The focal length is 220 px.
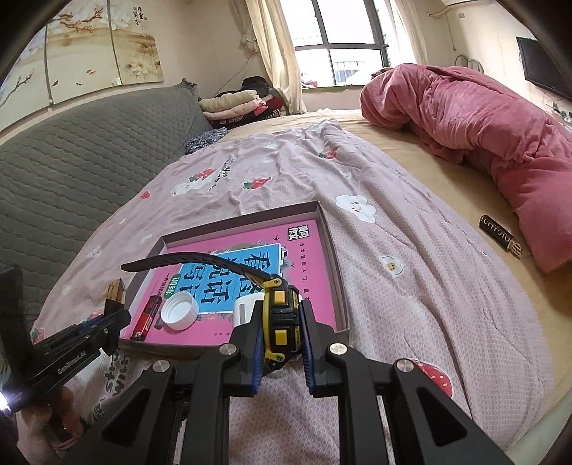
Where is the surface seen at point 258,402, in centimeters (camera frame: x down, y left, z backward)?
(14.1, 2.3, -16.6)

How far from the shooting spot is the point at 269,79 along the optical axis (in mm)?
2110

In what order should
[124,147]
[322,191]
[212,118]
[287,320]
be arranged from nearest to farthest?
[287,320] → [322,191] → [124,147] → [212,118]

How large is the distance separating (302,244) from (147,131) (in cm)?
119.1

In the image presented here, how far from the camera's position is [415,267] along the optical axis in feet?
0.788

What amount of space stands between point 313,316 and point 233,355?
0.042 m

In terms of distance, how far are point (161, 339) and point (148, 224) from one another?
39.1 cm

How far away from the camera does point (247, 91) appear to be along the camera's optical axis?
1.523m

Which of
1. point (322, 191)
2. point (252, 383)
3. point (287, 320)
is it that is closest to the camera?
point (252, 383)

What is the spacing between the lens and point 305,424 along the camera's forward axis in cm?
14.2

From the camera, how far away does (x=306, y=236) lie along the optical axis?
32.0 centimetres

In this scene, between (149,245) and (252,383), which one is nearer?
(252,383)

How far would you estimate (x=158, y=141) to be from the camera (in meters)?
1.008

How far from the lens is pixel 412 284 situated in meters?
0.229

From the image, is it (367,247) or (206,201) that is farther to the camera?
(206,201)

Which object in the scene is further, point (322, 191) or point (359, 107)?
point (359, 107)

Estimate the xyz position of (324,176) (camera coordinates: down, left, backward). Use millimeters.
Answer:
(-171, -94, -486)

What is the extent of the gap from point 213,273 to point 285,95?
8.193 ft

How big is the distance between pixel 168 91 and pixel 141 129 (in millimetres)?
599

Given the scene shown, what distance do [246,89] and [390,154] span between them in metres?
2.302

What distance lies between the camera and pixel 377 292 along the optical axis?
219 millimetres

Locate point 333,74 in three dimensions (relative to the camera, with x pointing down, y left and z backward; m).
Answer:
(-2.724, -0.765, -2.522)

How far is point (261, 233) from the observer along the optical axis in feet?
1.169
